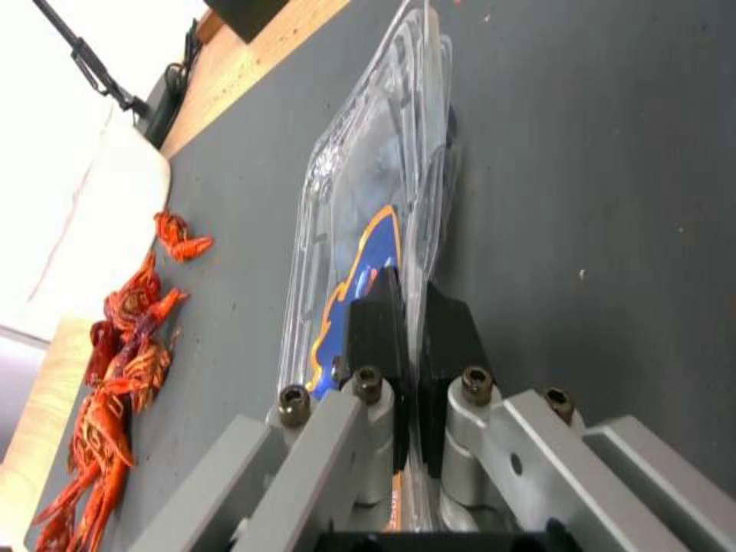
Next, the distance between point column 136, row 146 and point column 256, row 179. Give it in mm. Tell me briefly.
The 3D distance between point column 136, row 146 and point column 256, row 179 comes to 223 millimetres.
How long would a straight line from point column 647, row 291 to point column 513, row 474 be? Give it in mm. Tell me briefly.
Point column 647, row 291 and point column 513, row 474 are 73 millimetres apart.
Depth of point column 647, row 291 from the viewer? Give it in mm. Tell me briefly.
Point column 647, row 291 has a depth from the camera of 115 millimetres.
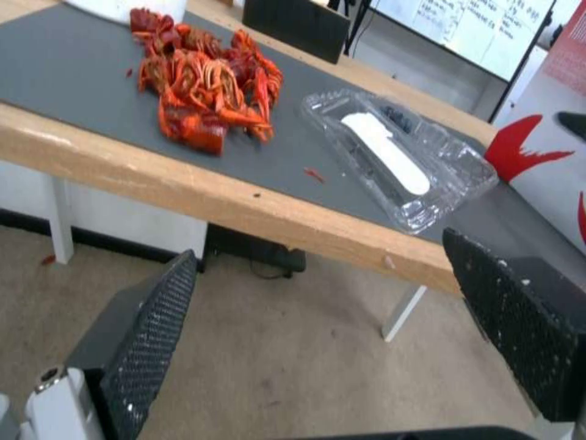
Next, the distance between point column 466, row 155 and point column 342, row 358. Give it in mm. Tell me briefly.
The 3D distance between point column 466, row 155 and point column 342, row 358 comes to 868 millimetres.
How long would a straight line from point column 362, row 150 to point column 69, row 201 be? Give it in mm. Tell me briefly.
Point column 362, row 150 and point column 69, row 201 are 1044 millimetres apart.
Depth of point column 126, row 228 from the viewer? Give it in mm. Tell me briefly.
Point column 126, row 228 has a depth from the camera of 1052 millimetres.
